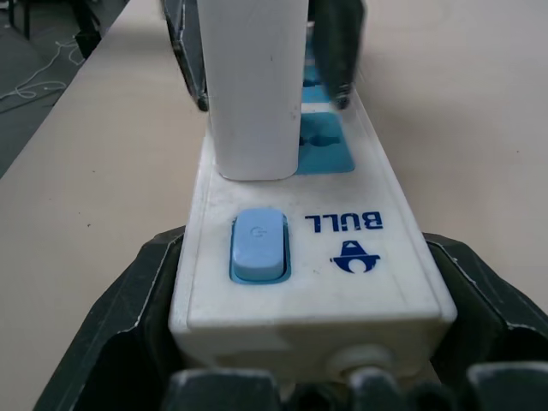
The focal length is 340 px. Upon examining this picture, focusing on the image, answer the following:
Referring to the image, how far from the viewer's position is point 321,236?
0.247ft

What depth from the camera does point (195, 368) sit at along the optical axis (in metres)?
0.07

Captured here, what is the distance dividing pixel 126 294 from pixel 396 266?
0.176ft

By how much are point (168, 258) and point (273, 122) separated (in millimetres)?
39

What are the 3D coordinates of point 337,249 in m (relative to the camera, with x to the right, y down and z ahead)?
(0.015, 0.009, 0.073)

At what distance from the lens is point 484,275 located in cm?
6.7

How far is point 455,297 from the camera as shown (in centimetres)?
6.8

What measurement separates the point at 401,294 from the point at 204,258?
0.04m

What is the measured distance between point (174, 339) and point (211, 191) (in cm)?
3.8

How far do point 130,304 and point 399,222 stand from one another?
0.06 metres

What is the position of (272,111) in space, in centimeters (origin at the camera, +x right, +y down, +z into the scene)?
(0.1, -2.2, 7.8)

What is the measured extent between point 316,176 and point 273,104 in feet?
0.07

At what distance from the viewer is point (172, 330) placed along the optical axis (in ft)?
0.20

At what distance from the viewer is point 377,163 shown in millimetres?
93

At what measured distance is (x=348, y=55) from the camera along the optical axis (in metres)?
0.09

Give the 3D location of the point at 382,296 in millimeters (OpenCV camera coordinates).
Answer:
(22, 18, 65)

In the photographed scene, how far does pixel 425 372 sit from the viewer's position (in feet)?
0.24

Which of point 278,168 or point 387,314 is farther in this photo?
point 278,168

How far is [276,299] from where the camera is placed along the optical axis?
2.56 inches
